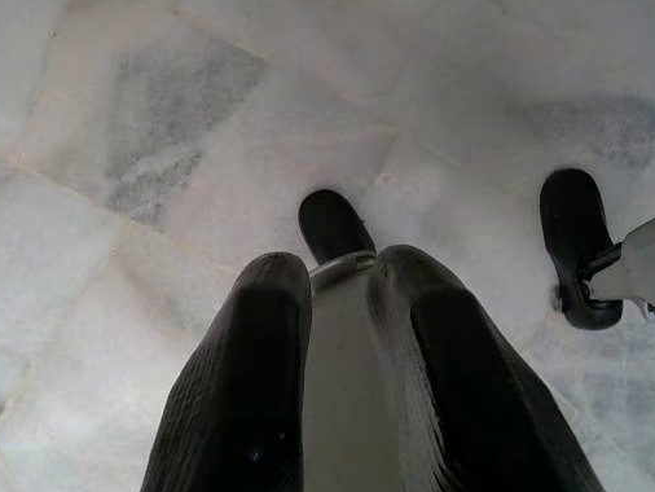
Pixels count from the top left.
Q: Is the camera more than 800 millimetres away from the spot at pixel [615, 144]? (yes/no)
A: No.
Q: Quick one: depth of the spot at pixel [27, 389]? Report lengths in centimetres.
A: Around 67.2 centimetres.
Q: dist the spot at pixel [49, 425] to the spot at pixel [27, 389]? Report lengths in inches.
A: Around 2.2 inches.
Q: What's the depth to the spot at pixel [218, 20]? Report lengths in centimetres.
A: Around 61.7 centimetres.
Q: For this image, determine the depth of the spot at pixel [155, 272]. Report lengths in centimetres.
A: Around 65.8 centimetres.
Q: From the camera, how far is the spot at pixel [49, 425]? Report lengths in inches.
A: Around 26.7 inches.
